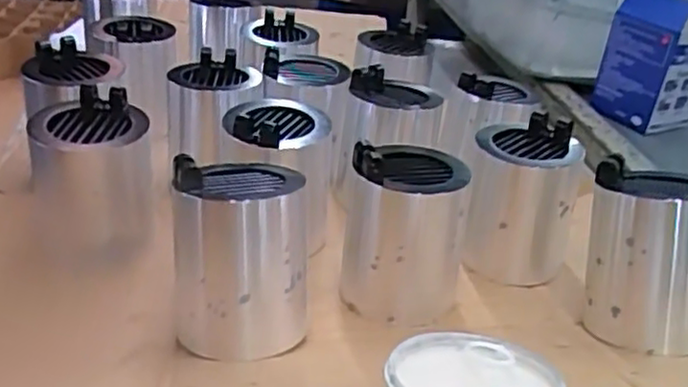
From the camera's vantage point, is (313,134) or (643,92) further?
(643,92)

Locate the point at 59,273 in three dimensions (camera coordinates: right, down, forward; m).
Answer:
(-0.228, 0.064, 0.556)

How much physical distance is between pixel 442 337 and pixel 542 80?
66.8 centimetres

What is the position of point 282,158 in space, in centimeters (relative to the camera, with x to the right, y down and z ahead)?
(-4.7, -2.7, 52.8)

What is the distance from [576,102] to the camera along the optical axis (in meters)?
0.90

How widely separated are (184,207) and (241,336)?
0.09 metres

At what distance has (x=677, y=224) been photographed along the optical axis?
0.45 meters

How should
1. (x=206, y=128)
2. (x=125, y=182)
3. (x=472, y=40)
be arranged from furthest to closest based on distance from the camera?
(x=472, y=40)
(x=206, y=128)
(x=125, y=182)

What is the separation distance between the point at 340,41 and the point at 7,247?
0.67 m

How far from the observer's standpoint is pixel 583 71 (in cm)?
95.7

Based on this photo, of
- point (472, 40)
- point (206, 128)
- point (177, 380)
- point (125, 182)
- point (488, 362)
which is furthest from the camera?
point (472, 40)

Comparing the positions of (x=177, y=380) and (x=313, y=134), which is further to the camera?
(x=313, y=134)

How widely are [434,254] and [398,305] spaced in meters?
0.05

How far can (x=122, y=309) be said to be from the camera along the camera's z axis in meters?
0.52

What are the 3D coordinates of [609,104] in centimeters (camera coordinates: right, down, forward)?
(35.8, -11.9, 93.3)

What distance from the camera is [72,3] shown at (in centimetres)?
231.1

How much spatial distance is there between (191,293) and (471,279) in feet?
0.79

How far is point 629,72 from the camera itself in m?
0.90

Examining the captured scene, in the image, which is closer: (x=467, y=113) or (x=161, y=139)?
(x=467, y=113)

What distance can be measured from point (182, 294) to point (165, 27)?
1.299ft

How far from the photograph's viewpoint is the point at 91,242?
567 millimetres

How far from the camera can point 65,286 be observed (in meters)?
0.55

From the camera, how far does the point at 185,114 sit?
63.2 centimetres
